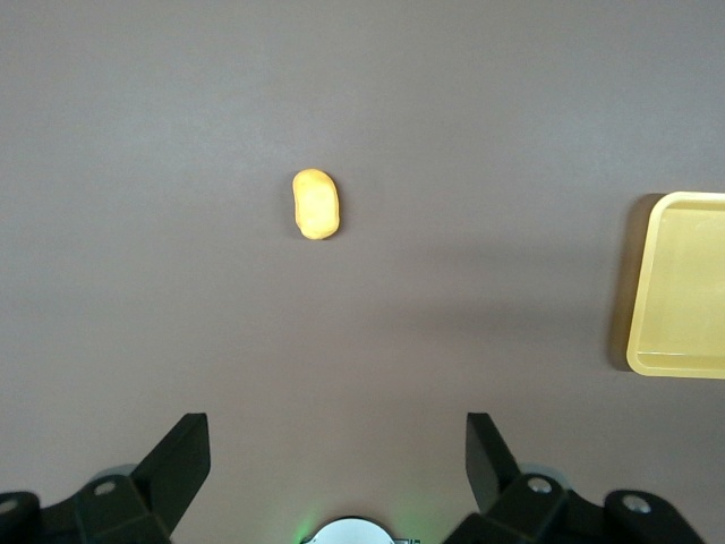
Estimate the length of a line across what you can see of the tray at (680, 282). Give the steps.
Physical size ≈ 25.8 cm
Edge pixels: (675, 193), (675, 376)
Apparent size = 376 − 193 = 183 px
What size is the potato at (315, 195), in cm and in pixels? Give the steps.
Physical size ≈ 9.1 cm
Edge pixels: (314, 168), (318, 239)
Apparent size = √((318 − 314)² + (239 − 168)²) = 71 px
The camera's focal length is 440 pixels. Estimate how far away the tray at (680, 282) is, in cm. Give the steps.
Depth = focal length × physical size ÷ apparent size = 440 × 25.8 ÷ 183 = 62.0 cm
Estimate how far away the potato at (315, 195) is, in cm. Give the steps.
Depth = focal length × physical size ÷ apparent size = 440 × 9.1 ÷ 71 = 56.4 cm
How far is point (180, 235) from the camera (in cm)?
61.7
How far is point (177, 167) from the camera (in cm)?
59.8
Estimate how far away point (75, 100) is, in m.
0.58
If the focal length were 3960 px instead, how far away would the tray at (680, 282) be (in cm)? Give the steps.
Depth = focal length × physical size ÷ apparent size = 3960 × 25.8 ÷ 183 = 558.3 cm
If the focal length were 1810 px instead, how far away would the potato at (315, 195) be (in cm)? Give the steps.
Depth = focal length × physical size ÷ apparent size = 1810 × 9.1 ÷ 71 = 232.0 cm
